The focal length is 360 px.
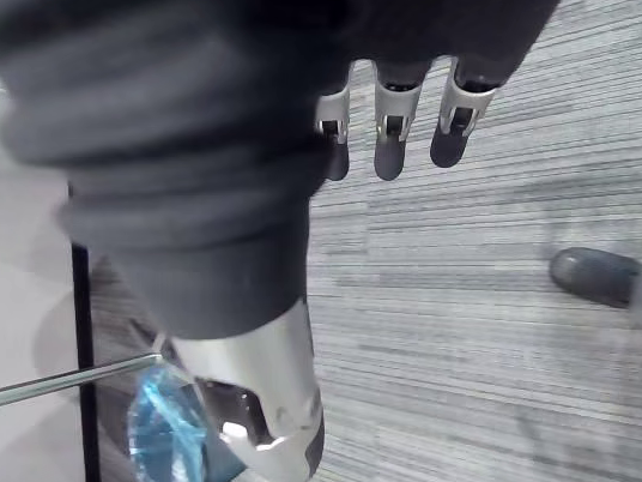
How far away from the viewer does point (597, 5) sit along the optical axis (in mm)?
487

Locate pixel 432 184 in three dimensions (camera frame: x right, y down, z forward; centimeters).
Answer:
(18.5, -9.5, 60.4)

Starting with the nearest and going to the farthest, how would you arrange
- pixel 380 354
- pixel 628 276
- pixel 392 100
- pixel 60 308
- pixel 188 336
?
1. pixel 188 336
2. pixel 392 100
3. pixel 628 276
4. pixel 380 354
5. pixel 60 308

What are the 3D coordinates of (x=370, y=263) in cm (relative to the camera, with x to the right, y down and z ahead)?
(9.2, 4.0, 66.7)

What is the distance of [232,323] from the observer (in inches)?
2.30

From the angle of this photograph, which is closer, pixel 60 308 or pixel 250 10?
pixel 250 10

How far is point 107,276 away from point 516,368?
120.3cm

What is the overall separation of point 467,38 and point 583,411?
1.942 feet

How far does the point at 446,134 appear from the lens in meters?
0.154

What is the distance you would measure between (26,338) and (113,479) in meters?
0.550

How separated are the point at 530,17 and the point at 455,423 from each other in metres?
0.637

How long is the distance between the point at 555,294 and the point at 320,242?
41.2 centimetres

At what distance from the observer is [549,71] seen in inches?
20.26

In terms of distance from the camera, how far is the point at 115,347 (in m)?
1.175

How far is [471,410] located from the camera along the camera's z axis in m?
0.559

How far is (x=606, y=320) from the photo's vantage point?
0.466 meters

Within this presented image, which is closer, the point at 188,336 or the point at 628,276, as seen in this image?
the point at 188,336

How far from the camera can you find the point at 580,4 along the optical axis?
0.498 meters

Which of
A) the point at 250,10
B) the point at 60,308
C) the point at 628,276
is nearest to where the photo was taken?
the point at 250,10

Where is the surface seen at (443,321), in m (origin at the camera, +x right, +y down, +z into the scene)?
(0.203, 0.133, 0.588)

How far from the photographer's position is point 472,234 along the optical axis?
56.5 centimetres

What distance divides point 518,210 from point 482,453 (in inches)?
15.03
